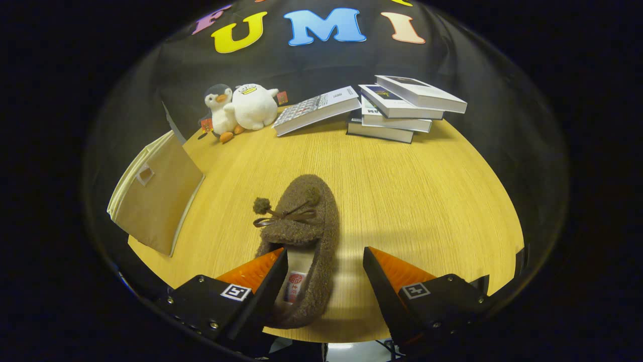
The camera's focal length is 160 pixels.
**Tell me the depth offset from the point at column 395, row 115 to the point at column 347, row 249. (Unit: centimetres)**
-8.9

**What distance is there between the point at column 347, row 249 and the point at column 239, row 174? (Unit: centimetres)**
30.2

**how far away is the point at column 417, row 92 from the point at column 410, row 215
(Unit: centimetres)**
29.9

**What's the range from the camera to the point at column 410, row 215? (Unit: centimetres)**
22.4

